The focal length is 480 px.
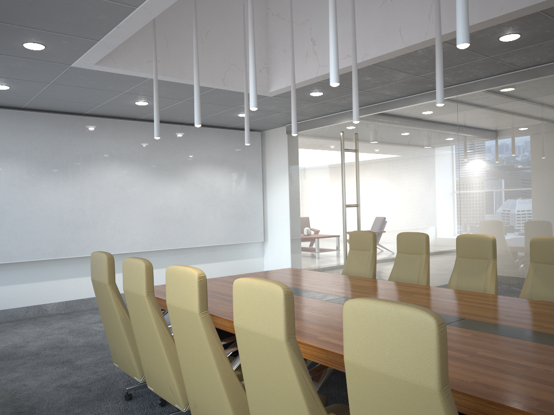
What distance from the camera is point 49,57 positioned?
5.37 meters

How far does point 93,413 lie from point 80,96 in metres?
4.83

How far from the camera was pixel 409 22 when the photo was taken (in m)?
5.27

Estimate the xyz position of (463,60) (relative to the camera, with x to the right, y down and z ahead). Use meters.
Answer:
(2.30, -1.82, 5.91)

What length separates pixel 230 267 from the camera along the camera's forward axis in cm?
1056

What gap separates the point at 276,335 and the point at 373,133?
672 cm

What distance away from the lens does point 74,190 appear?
27.4ft

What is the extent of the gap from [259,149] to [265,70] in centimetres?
371

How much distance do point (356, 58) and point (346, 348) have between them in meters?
3.83

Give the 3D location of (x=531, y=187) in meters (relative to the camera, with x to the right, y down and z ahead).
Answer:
(3.38, -0.26, 6.39)

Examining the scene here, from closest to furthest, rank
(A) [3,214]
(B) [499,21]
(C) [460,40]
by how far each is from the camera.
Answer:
(C) [460,40]
(B) [499,21]
(A) [3,214]

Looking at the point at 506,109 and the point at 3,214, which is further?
the point at 3,214

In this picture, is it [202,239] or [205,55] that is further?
[202,239]

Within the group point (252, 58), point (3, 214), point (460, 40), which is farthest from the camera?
point (3, 214)

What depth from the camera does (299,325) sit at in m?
3.51

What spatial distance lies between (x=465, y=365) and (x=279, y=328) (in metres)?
1.08

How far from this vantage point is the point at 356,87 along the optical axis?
16.5 feet

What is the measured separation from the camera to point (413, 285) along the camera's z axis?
5.03 meters

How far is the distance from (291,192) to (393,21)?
17.2 ft

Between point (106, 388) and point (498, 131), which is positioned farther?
point (498, 131)

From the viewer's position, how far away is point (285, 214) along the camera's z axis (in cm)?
1049

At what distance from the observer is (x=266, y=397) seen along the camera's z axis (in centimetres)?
249

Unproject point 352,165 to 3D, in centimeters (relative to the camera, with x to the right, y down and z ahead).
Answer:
(140, -79, 887)
